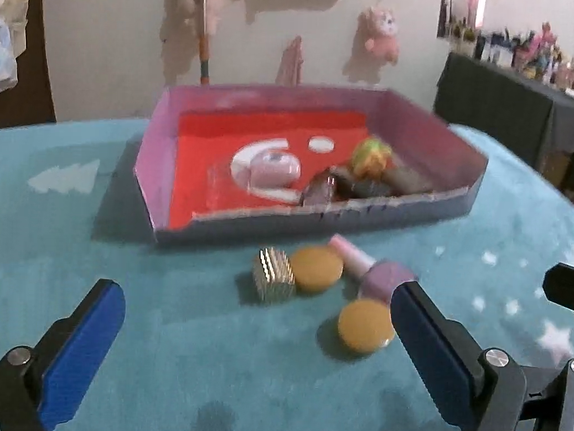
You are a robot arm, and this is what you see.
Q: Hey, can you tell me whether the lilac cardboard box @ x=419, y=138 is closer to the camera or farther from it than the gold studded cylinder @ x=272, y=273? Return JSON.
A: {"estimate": "farther"}
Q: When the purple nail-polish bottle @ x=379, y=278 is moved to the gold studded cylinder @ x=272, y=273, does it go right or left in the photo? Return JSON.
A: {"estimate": "left"}
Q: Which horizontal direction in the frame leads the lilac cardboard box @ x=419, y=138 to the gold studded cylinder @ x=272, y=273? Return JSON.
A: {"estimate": "left"}
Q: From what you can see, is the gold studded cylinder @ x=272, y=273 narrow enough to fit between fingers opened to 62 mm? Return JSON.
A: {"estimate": true}
